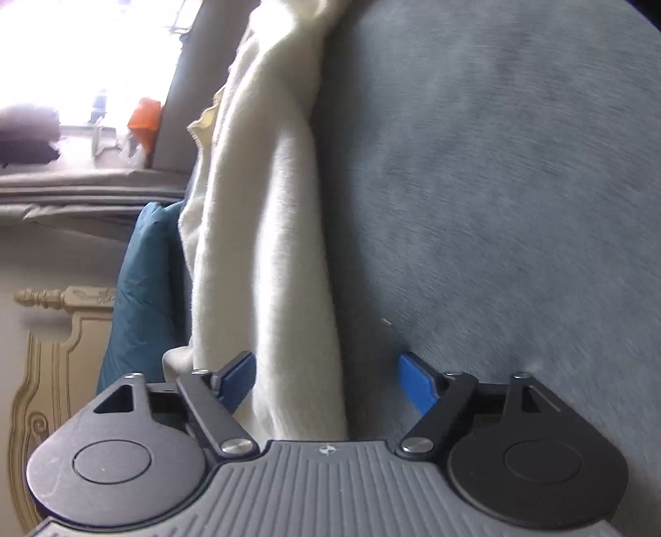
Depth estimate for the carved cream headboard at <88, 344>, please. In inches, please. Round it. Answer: 39 inches.
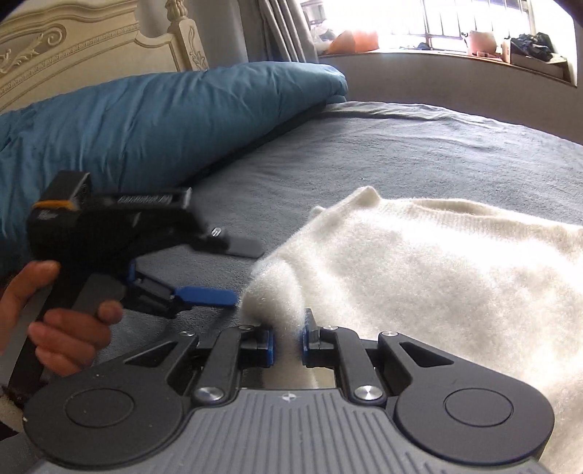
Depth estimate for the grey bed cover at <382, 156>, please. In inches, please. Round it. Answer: 16 inches.
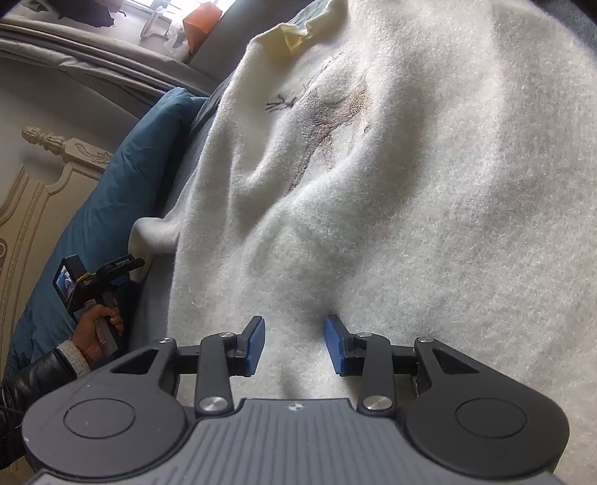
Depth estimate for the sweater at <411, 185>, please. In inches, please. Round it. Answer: 5 inches.
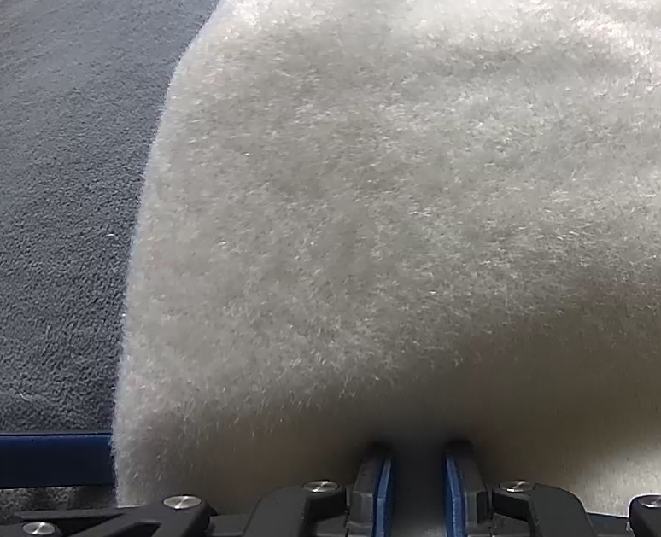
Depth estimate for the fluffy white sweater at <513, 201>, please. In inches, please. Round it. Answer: 6 inches.
